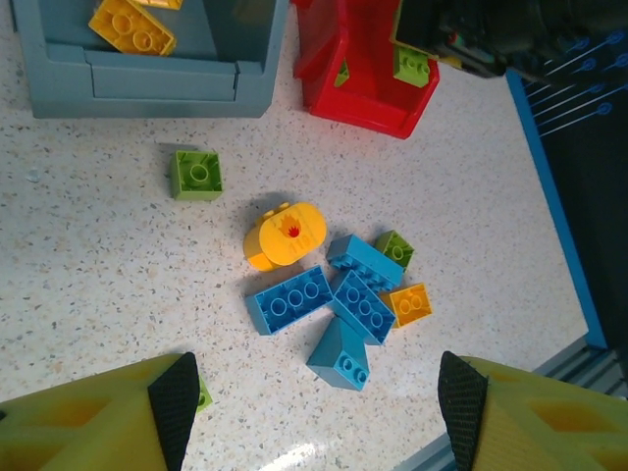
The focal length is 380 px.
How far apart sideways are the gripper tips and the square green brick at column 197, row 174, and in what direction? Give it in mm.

left: 91

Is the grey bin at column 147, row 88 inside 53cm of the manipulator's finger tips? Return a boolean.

true

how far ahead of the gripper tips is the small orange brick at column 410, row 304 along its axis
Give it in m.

0.225

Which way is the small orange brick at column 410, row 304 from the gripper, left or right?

right

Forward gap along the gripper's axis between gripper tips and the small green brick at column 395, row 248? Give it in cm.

25.6

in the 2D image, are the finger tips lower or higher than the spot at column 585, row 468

higher

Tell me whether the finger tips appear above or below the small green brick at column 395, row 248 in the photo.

below

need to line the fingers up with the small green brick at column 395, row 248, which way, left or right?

right

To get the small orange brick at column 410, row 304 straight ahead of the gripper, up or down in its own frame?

down

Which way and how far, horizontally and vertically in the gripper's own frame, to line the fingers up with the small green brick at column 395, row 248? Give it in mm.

right: 73 / down: 106

